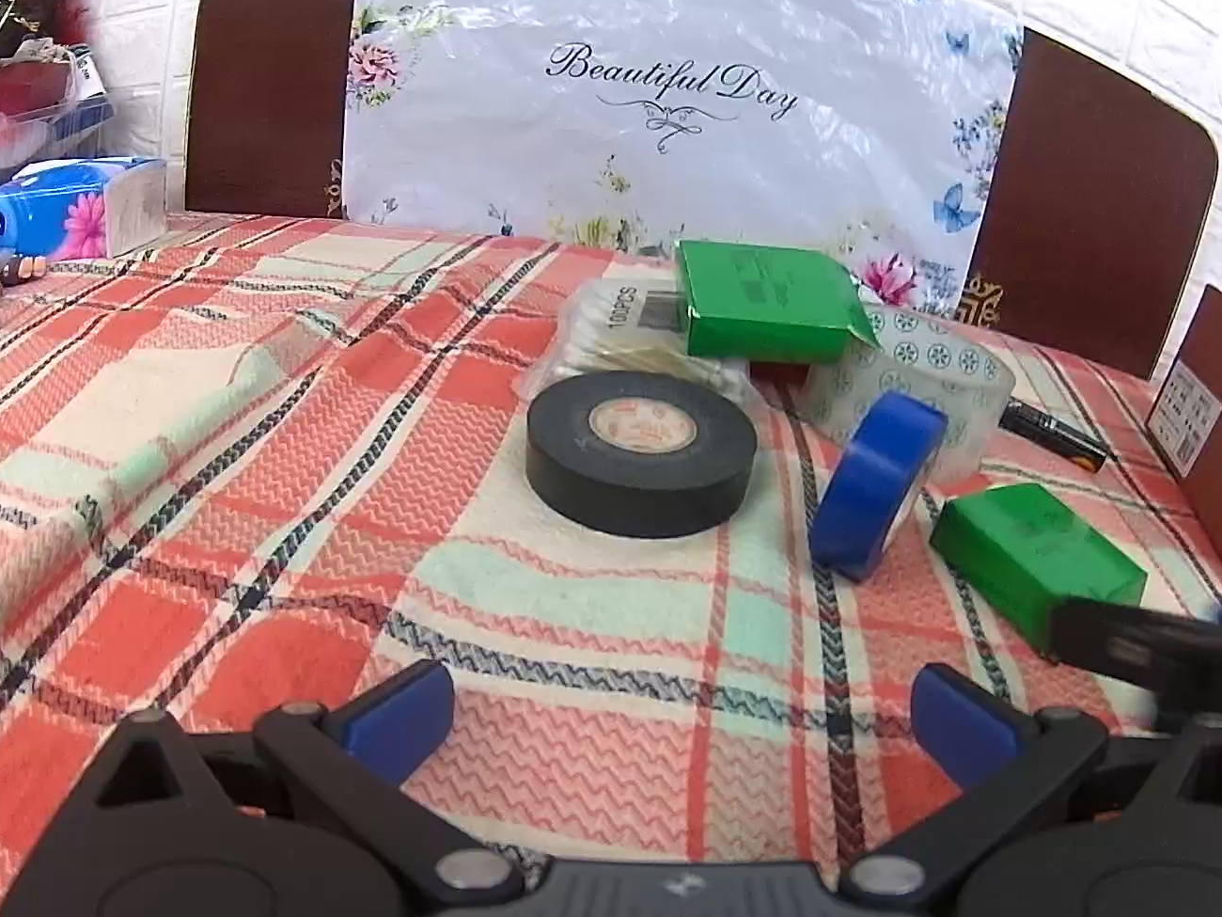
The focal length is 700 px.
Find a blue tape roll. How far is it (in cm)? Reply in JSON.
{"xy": [876, 485], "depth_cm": 17.3}
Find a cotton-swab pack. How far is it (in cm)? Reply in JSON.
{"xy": [607, 335], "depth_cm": 25.3}
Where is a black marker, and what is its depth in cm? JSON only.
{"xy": [1054, 434], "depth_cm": 30.8}
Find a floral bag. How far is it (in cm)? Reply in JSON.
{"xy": [670, 97], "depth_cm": 39.8}
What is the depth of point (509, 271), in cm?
35.0
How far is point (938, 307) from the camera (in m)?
0.469
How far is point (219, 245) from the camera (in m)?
0.339
